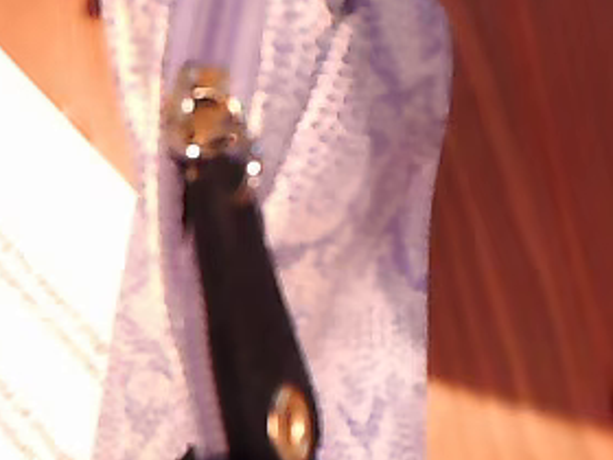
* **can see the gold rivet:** yes
